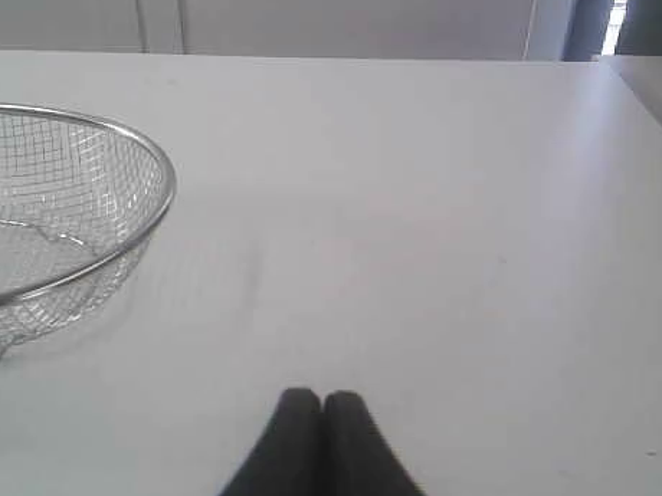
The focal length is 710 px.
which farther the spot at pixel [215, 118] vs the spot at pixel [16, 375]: The spot at pixel [215, 118]
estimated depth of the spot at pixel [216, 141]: 0.558 m
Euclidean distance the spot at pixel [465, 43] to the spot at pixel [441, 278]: 0.610 m
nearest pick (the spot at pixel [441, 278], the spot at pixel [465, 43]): The spot at pixel [441, 278]
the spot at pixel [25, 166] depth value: 0.458 m
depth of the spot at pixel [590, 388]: 0.339 m
